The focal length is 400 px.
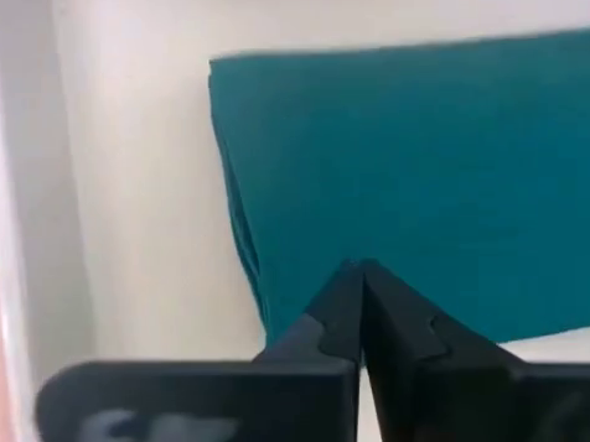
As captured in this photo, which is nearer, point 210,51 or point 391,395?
point 391,395

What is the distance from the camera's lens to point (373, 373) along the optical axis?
8.6cm

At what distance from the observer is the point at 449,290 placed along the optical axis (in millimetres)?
156

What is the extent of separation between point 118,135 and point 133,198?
28 millimetres

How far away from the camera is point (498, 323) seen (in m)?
0.15

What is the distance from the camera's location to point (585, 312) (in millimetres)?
155

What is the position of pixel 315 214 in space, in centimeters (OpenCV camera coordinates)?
(0.8, -0.2, 15.5)

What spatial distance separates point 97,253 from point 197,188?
48 millimetres

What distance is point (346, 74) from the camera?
0.16m

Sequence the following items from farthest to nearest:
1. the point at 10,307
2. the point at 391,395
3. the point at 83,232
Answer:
the point at 83,232 > the point at 10,307 > the point at 391,395

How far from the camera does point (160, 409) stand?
1.35 inches

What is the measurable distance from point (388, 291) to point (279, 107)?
3.92 inches

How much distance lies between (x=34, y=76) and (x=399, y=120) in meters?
0.15

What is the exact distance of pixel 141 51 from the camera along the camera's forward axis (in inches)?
6.80

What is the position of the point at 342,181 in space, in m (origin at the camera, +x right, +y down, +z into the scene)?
(0.019, -0.016, 0.156)

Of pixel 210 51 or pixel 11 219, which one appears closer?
pixel 11 219

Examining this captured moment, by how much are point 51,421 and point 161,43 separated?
0.17 metres

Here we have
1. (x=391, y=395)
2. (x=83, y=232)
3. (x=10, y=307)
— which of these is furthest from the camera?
(x=83, y=232)

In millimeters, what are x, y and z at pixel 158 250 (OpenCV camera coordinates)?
(-56, 12, 167)

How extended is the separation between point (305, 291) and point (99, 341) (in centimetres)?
8.5

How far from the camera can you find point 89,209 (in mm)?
168

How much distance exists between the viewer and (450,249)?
0.16 meters

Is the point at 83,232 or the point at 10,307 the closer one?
the point at 10,307
